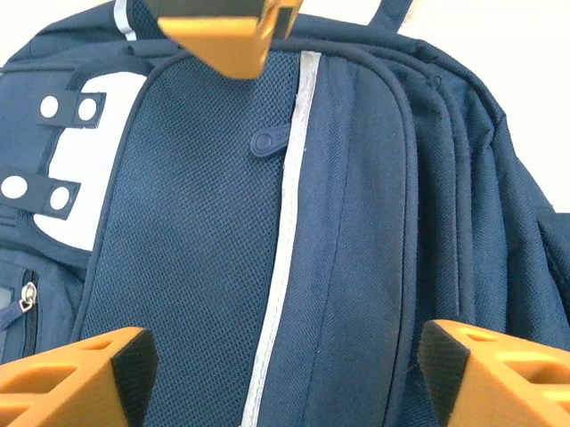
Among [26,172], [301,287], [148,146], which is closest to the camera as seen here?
[301,287]

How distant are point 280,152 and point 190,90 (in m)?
0.062

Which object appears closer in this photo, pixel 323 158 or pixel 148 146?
pixel 323 158

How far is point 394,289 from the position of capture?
0.127 m

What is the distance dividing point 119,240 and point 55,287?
6.5cm

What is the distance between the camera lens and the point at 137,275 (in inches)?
6.70

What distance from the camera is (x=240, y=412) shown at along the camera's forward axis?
141 millimetres

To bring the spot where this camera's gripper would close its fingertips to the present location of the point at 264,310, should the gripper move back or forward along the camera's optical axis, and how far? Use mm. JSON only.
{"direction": "forward", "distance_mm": 50}

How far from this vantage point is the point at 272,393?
5.37 inches

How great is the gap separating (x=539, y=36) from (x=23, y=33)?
0.514 m

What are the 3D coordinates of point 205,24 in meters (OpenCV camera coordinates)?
(-0.024, -0.060, 0.111)

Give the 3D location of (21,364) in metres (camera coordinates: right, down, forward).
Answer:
(-0.053, 0.031, 0.070)

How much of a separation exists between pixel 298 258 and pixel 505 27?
232 millimetres

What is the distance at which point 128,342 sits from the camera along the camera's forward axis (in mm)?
80

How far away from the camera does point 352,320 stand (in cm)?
13.3

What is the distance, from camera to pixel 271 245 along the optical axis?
0.485 feet

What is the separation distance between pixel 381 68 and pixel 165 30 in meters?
0.088

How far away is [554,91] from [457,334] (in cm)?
22.2

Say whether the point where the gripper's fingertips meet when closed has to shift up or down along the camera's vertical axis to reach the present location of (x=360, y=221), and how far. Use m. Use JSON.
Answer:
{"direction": "up", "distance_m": 0.030}

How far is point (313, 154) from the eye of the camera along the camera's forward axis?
14.6 centimetres

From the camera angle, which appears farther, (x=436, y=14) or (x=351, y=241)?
(x=436, y=14)

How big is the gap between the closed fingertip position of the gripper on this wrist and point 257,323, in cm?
5.3

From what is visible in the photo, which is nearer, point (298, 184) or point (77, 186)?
point (298, 184)

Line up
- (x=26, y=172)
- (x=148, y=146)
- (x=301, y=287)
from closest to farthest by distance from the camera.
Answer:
(x=301, y=287)
(x=148, y=146)
(x=26, y=172)

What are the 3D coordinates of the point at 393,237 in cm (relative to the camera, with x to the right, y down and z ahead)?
(4.2, 1.0, 13.1)

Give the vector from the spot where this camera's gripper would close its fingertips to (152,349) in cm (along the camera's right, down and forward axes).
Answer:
(-3.6, 0.3, 0.0)

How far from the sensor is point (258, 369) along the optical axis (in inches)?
5.48
